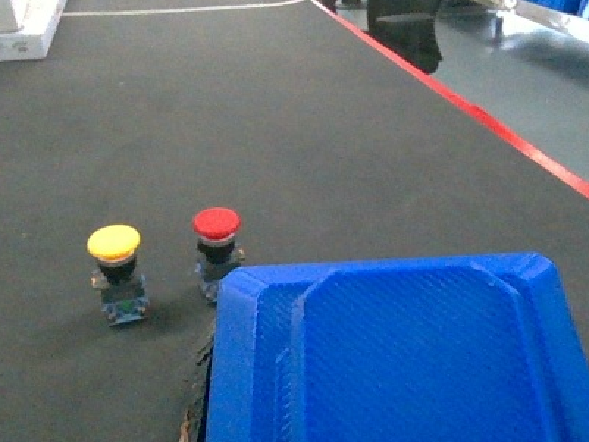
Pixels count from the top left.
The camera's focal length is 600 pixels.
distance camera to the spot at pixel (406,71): 106 centimetres
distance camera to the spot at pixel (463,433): 6 centimetres
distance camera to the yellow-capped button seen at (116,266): 47 centimetres
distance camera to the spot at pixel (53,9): 121 centimetres
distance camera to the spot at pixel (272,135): 82 centimetres
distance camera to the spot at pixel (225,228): 48 centimetres
